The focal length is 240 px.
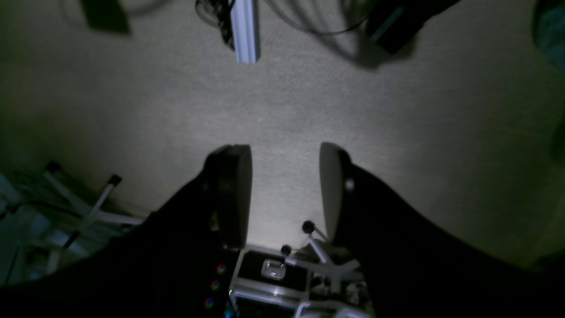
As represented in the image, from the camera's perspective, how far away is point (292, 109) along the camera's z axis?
62.2cm

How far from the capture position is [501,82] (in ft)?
1.70

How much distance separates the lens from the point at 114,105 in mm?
688

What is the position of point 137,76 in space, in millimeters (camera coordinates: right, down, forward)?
(-383, -216, 630)

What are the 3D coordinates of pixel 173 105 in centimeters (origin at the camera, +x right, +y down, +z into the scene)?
(-30.1, -14.8, 66.3)

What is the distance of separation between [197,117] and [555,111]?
2.854 ft

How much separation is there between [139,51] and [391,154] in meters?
0.70

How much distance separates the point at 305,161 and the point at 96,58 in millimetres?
613

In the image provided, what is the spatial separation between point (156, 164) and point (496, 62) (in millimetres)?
939

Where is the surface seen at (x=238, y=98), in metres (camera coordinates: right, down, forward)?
(-0.117, -0.157, 0.626)

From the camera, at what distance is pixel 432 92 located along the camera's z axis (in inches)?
21.66

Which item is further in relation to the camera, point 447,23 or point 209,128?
point 209,128

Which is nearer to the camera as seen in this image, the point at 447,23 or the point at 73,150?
the point at 447,23

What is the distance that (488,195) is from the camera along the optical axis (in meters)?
0.68

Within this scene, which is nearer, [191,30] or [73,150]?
[191,30]

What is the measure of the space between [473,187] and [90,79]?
109.6 centimetres

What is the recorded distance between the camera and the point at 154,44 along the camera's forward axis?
1.895ft

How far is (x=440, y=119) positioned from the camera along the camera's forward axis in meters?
0.58

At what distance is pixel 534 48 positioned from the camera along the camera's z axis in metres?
0.48

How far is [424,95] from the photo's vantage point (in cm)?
55.6

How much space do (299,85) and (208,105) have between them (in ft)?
0.82
